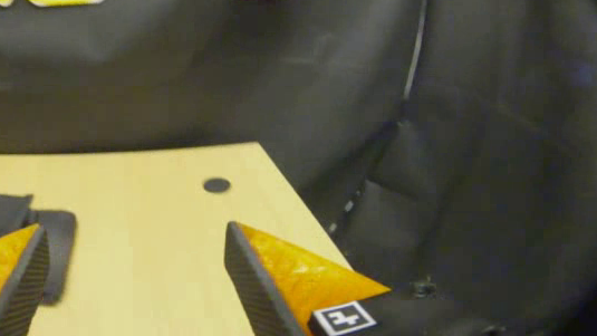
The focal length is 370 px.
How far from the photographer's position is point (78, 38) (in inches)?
19.53

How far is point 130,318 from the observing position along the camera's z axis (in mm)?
412

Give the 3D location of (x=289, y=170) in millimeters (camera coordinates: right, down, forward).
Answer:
(-23, 6, 927)

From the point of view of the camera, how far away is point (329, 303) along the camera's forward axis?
109 mm

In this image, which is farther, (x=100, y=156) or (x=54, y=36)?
(x=100, y=156)

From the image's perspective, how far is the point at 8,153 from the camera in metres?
0.589

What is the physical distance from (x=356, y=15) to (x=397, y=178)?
51.5 cm

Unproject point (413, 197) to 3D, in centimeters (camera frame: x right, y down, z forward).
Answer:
(34.4, 10.9, 100.8)

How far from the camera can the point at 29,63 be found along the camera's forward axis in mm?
476

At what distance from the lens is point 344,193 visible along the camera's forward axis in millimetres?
1102

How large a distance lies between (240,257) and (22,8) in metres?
0.627

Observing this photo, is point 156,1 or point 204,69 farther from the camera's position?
point 204,69

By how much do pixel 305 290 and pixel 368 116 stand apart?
83.7 centimetres

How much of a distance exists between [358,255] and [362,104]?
57.9 cm

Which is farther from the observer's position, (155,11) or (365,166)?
(365,166)

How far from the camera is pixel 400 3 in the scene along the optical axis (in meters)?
0.761

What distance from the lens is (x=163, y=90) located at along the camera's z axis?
0.652 metres

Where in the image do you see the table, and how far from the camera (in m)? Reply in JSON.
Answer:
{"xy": [155, 300], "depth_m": 0.449}
